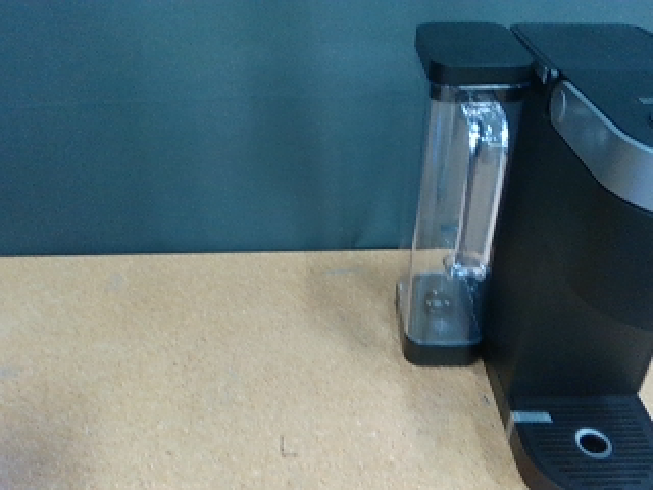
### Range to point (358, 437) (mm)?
550 mm.

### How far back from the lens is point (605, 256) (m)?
0.379 m.

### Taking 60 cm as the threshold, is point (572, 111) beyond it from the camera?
No.

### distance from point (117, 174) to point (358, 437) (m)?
0.420 m.

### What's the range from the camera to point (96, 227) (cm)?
77.3 cm.

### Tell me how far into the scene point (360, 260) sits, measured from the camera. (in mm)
775 mm.

